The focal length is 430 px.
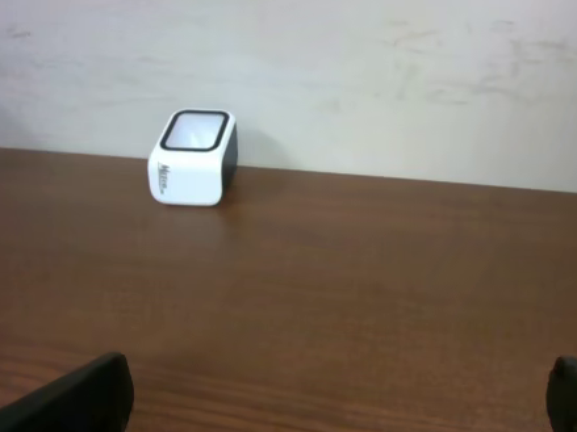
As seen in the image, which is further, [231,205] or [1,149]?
[1,149]

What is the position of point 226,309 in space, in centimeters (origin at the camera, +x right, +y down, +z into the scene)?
(-5.2, 8.0, 37.5)

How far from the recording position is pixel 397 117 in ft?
1.87

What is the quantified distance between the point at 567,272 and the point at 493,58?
272mm

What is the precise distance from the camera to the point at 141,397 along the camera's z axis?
0.983 feet

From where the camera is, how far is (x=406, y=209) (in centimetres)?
52.9

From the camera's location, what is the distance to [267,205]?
0.55 m

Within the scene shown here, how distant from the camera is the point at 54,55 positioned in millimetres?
651

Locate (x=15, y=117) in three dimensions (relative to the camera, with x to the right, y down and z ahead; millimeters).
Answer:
(-423, -154, 716)

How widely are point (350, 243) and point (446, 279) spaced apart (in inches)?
4.32

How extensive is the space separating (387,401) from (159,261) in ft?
0.86

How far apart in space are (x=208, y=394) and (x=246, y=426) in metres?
0.04

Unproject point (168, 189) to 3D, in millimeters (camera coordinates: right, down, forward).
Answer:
(-144, -32, 541)

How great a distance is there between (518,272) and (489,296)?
5.6 cm

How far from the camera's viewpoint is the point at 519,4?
0.46 m

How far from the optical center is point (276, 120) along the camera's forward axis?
2.020ft

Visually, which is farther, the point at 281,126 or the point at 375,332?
the point at 281,126

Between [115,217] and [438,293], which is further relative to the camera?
[115,217]

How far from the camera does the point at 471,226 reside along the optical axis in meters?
0.48

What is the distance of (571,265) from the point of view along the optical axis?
0.41 metres

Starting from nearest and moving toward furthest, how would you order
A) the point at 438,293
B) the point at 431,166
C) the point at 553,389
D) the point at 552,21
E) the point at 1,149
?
the point at 553,389 < the point at 438,293 < the point at 552,21 < the point at 431,166 < the point at 1,149

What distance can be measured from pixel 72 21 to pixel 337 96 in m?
0.38

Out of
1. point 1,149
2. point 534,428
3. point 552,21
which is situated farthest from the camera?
point 1,149
